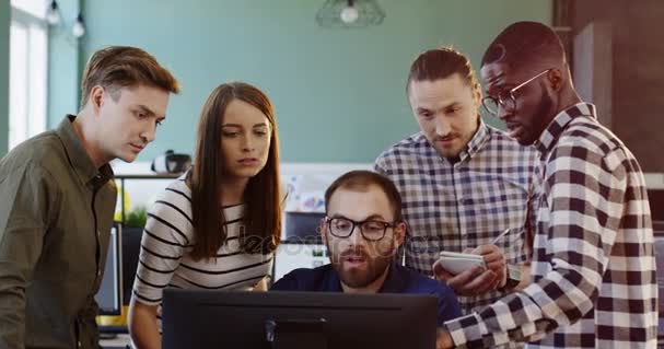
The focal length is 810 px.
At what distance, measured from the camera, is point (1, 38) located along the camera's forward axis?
2.90 metres

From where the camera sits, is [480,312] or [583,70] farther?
[583,70]

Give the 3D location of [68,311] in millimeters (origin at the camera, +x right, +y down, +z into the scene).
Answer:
(-527, 274, 1617)

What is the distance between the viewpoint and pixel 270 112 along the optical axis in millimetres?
1915

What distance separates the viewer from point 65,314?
1615 millimetres

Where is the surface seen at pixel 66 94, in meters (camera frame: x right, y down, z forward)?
(-2.10, -0.63, 6.39)

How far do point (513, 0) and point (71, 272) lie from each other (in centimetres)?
496

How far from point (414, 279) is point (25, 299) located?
2.65 feet

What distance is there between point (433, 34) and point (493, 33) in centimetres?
44

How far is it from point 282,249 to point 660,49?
3.63 metres

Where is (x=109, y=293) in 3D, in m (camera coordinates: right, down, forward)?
(-0.79, 0.42, 2.87)

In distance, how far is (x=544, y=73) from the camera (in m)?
1.44

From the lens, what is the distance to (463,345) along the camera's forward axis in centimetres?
138

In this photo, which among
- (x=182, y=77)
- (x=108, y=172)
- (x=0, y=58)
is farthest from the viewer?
(x=182, y=77)

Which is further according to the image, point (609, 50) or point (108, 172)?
point (609, 50)

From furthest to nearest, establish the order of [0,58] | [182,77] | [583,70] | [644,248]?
[182,77], [583,70], [0,58], [644,248]

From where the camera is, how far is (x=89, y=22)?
6421 millimetres

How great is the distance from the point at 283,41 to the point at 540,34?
4.81 meters

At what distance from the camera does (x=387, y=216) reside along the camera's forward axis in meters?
1.83

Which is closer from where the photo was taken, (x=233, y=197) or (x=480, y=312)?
(x=480, y=312)

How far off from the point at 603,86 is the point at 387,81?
1.57m

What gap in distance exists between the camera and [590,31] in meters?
5.20

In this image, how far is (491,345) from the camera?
1364 millimetres
